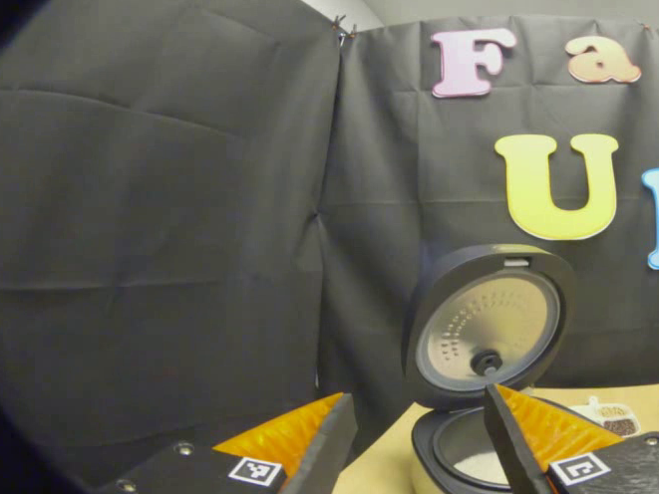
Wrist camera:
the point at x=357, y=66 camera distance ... 996 mm.
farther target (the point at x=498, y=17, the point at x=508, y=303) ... The point at x=498, y=17.
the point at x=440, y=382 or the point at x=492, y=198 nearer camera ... The point at x=440, y=382.
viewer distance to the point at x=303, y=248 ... 921 mm.
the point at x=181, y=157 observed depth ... 659 mm.
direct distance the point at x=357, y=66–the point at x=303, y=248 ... 768 mm.
